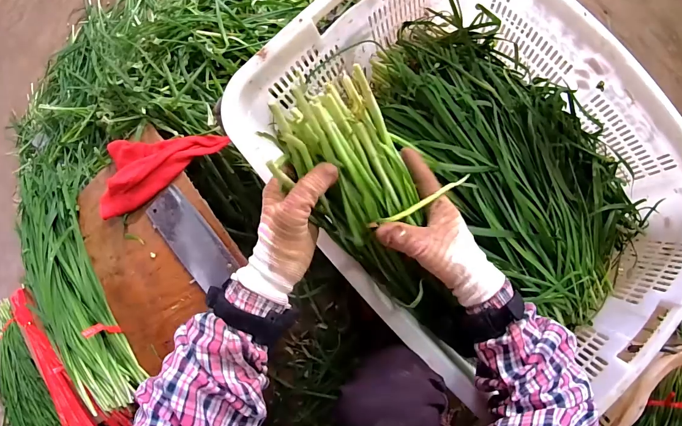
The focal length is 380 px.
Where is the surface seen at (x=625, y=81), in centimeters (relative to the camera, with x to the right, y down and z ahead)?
(39.9, -16.1, 38.6)

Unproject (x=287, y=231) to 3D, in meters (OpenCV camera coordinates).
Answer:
(-0.045, 0.016, 0.313)

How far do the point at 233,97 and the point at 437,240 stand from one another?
0.977ft

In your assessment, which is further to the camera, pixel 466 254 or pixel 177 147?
pixel 177 147

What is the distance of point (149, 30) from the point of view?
596 mm

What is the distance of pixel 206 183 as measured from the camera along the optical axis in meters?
0.653

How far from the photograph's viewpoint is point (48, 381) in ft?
1.809

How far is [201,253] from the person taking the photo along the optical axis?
509 mm

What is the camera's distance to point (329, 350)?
746 millimetres

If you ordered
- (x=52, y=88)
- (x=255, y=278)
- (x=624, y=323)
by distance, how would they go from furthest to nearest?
(x=52, y=88) → (x=624, y=323) → (x=255, y=278)

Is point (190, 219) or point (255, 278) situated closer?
point (255, 278)

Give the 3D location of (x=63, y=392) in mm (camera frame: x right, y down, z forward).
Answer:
(-539, 391, 539)

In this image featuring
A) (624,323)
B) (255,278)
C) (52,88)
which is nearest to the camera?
(255,278)

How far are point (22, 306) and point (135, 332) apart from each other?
32.5 cm

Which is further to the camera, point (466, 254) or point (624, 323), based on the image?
point (624, 323)

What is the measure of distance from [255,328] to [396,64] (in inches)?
18.00

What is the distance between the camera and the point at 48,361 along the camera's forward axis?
553mm

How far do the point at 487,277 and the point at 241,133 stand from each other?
0.325m

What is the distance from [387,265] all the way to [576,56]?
1.354 ft

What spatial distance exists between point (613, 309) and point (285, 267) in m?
0.537

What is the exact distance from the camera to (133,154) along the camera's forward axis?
51.3 cm

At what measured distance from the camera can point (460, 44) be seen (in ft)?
2.028

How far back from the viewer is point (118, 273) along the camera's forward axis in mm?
543
